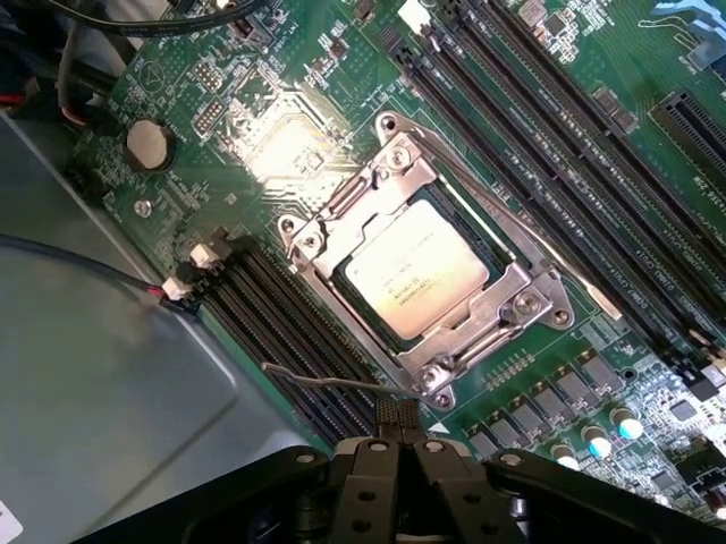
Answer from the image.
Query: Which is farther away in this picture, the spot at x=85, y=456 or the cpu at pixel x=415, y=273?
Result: The cpu at pixel x=415, y=273 is deeper.
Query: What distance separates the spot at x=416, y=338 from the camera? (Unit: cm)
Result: Roughly 16.9 centimeters.
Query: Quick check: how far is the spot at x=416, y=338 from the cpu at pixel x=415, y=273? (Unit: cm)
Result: ~2.6 centimeters
